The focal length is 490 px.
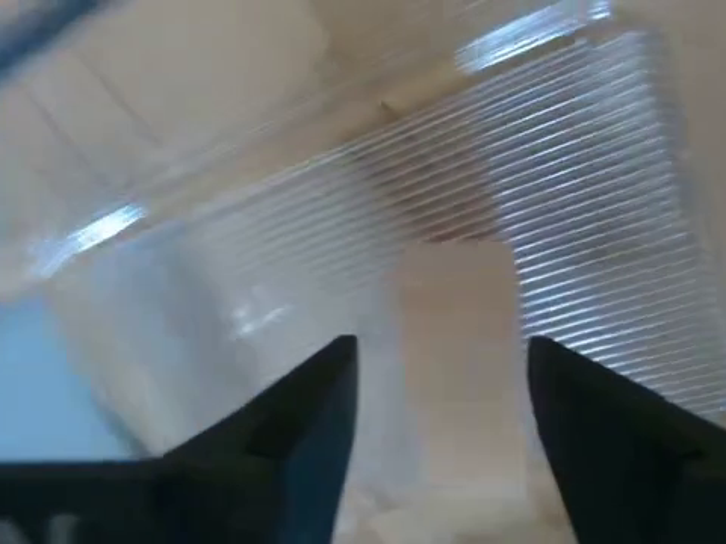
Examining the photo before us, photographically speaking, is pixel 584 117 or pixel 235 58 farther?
pixel 235 58

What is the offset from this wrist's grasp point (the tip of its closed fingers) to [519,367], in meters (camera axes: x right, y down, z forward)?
(0.026, 0.010, 0.030)

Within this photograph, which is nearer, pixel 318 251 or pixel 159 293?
pixel 318 251

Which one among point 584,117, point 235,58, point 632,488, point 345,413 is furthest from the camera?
point 235,58

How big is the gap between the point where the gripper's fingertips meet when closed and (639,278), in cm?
6.4

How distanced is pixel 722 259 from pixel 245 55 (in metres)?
0.146

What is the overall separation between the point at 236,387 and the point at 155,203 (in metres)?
0.076

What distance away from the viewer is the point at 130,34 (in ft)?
0.507

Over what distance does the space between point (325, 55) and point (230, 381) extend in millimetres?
126

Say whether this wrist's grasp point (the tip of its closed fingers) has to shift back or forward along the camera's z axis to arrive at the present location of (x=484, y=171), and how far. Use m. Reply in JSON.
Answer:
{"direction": "forward", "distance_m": 0.025}

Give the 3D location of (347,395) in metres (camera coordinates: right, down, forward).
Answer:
(-0.003, 0.022, 0.087)

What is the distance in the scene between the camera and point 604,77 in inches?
4.53

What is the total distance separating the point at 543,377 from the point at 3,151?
0.204 metres

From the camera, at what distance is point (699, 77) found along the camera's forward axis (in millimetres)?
108

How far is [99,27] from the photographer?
0.158 metres

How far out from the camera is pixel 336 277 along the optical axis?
164mm

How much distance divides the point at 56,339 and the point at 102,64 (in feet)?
0.429

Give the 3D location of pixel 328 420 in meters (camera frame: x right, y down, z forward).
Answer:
(-0.005, 0.023, 0.075)

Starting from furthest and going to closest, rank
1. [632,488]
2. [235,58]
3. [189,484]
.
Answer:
[235,58], [632,488], [189,484]

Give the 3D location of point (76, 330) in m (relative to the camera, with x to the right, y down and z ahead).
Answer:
(-0.123, 0.025, 0.219)

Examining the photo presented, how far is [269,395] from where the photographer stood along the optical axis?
0.074m

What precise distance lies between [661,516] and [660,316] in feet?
0.298

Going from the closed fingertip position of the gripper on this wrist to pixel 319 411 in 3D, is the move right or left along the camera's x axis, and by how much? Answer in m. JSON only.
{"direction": "left", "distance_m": 0.026}

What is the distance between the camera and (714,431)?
0.194 ft

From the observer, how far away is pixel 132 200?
0.597ft

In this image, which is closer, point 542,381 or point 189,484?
point 189,484

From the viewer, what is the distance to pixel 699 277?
12.5 cm
